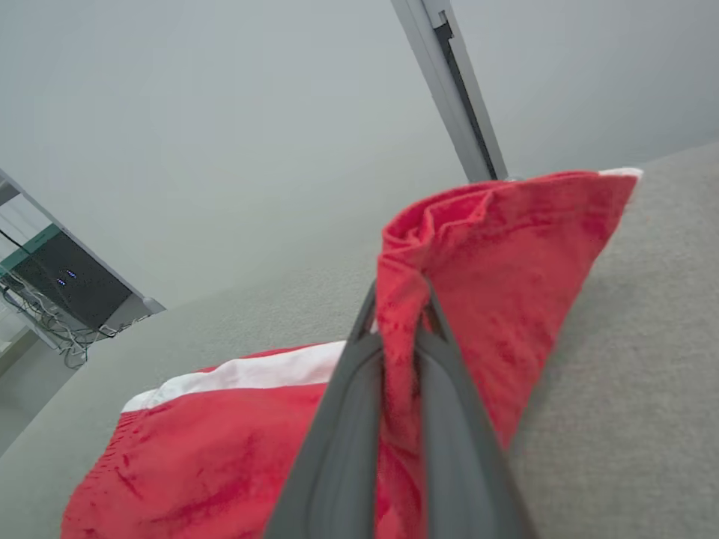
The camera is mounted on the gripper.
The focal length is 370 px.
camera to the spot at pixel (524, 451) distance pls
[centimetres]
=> about 15.2 centimetres
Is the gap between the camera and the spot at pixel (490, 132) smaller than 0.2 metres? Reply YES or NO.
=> NO
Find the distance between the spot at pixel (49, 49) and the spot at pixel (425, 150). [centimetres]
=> about 67.3 centimetres
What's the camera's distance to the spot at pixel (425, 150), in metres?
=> about 0.589 metres
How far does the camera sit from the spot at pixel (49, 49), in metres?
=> about 0.666 metres
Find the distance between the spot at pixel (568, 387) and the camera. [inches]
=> about 6.3 inches
